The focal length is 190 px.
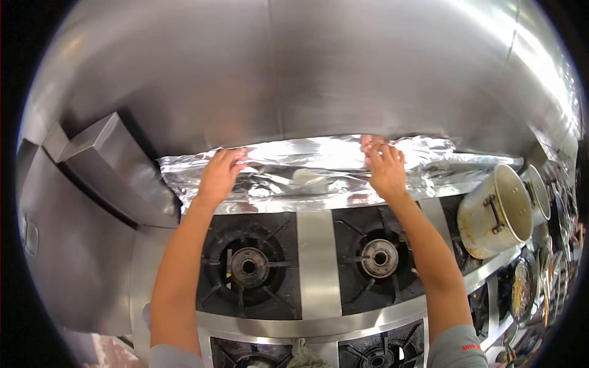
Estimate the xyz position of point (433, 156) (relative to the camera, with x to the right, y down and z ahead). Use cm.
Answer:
(39.4, -7.4, 47.0)

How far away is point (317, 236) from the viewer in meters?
0.486

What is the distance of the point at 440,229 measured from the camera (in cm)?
47.9

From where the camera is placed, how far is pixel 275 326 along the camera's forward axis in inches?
15.69

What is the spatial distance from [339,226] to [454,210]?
0.454 meters

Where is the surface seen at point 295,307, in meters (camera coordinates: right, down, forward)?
(-0.020, 0.313, 0.389)

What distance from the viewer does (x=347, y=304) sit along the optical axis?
0.393 m

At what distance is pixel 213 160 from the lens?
0.383m

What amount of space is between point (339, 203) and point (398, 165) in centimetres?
20.5

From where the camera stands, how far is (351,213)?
0.523 meters

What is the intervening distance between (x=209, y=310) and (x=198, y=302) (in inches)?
1.48

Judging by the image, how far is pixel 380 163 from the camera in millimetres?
407

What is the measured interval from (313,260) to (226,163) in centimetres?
32.1

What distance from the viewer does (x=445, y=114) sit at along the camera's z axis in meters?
0.805

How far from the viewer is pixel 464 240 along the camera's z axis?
42.6 cm

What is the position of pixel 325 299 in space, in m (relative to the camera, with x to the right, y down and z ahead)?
(0.054, 0.295, 0.397)
